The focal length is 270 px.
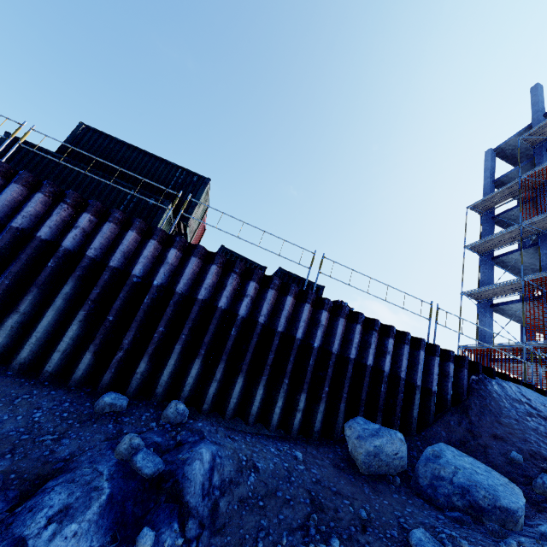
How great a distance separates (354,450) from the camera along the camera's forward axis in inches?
200

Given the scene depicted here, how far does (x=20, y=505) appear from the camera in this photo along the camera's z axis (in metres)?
2.92

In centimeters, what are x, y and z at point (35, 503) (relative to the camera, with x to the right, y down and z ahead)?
(-254, 245, 291)

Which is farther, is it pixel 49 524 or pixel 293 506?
pixel 293 506

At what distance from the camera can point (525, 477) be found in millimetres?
5199

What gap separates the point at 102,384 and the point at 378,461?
5338mm

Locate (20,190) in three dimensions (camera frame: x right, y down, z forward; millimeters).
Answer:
(-5451, -1792, 5883)

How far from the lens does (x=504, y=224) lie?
22.9m

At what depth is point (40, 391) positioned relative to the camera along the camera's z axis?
4.76 metres

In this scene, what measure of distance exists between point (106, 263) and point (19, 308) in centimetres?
168

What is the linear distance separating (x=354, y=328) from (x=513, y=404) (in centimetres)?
447

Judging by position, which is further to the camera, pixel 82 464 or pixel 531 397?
pixel 531 397

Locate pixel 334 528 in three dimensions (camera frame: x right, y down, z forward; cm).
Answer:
(79, 328, 351)

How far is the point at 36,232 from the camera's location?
18.9ft

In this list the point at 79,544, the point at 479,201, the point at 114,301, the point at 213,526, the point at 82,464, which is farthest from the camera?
the point at 479,201

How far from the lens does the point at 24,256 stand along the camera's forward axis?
550 centimetres

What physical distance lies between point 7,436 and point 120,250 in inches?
141

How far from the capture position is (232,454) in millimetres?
4359

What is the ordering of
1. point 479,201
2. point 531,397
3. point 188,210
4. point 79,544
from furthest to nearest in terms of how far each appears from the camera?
point 479,201
point 188,210
point 531,397
point 79,544

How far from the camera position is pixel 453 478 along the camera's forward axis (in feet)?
14.6

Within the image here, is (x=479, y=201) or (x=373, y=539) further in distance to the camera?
(x=479, y=201)

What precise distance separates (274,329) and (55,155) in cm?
1037

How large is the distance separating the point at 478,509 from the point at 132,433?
5223mm
